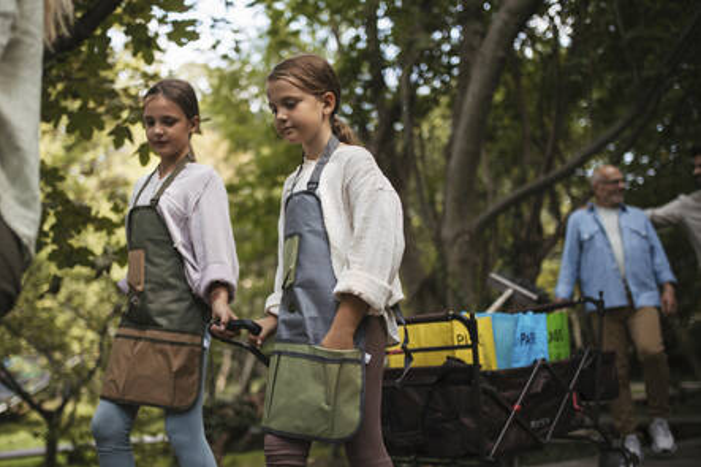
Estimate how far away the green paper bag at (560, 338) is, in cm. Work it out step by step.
Endpoints: (557, 310), (560, 361)
Real size: about 31.4 cm
Size in the image = sqrt((560 - 557)^2 + (361 - 310)^2) = 51 px
Focal length: about 700 px
Depth = focal length * real size / size in the image = 700 * 31.4 / 51 = 431.0 cm
